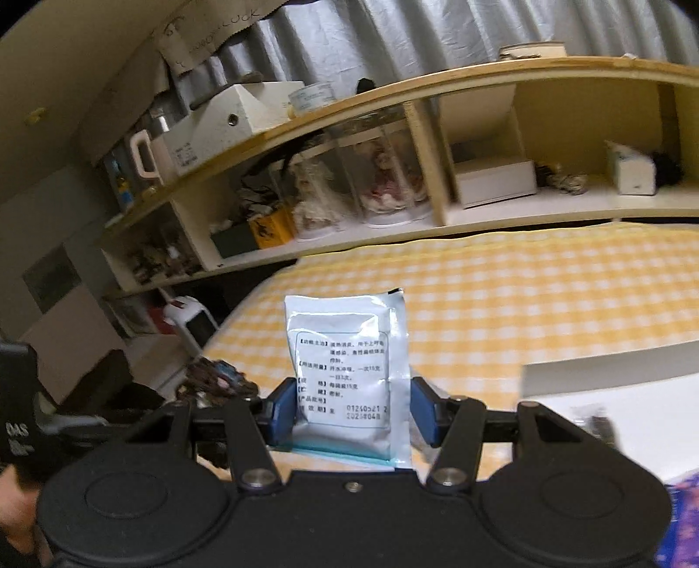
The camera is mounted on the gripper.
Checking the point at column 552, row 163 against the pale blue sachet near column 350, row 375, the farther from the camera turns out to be the point at column 552, row 163.
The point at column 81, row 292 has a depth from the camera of 48.0 inches.
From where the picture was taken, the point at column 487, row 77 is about 15.8 inches away.
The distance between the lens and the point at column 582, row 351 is 12.4 inches.
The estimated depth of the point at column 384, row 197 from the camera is 26.7 inches.
